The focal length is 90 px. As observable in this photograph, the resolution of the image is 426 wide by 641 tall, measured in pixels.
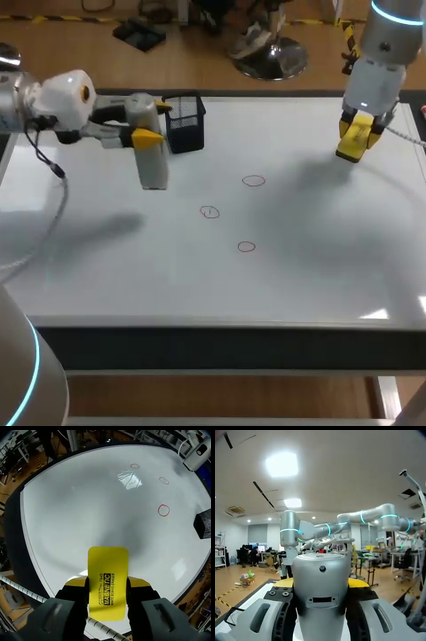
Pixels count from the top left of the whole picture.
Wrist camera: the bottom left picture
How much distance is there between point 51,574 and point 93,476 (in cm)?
26.7

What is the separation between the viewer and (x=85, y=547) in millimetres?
185

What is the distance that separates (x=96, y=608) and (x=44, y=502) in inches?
10.16

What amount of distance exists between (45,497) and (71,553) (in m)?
0.17

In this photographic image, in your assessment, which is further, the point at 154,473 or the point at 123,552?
the point at 154,473

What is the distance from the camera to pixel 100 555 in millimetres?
103

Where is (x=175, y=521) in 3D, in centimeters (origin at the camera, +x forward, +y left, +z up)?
(20.1, -19.3, 4.1)

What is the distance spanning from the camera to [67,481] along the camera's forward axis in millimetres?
208

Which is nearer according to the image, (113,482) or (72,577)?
(72,577)

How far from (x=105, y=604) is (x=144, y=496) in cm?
23.8

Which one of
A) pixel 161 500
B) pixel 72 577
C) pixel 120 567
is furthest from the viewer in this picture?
pixel 161 500

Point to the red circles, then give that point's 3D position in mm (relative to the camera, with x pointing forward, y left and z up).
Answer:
[164,510], at (204, -155, 68)

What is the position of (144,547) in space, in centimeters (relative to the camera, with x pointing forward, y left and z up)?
(18.8, -8.5, -2.6)

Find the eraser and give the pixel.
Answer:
(107, 582)

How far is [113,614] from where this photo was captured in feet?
0.27

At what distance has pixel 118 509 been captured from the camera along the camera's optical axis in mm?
199

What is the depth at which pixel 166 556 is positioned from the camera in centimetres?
18.6

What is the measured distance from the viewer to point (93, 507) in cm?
19.8

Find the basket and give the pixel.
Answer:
(206, 525)

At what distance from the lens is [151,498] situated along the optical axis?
20.7 cm
